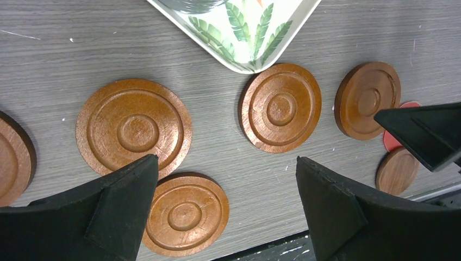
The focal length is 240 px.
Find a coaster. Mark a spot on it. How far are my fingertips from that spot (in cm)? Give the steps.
Where the fingertips would meet: at (226, 160), depth ≈ 14.9 cm
Coaster: at (135, 124), depth ≈ 23.5 cm
Forward = object depth − fingertip depth = 23.5 − 14.9 = 8.6 cm
Right of the fingertips ≈ -9.3 cm
Down from the fingertips ≈ -2.5 cm
Total distance = √(forward² + right² + down²) = √(8.6² + (-9.3)² + (-2.5)²) = 12.9 cm
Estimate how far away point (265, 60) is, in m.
0.255
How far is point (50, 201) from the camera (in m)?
0.074
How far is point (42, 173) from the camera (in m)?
0.225
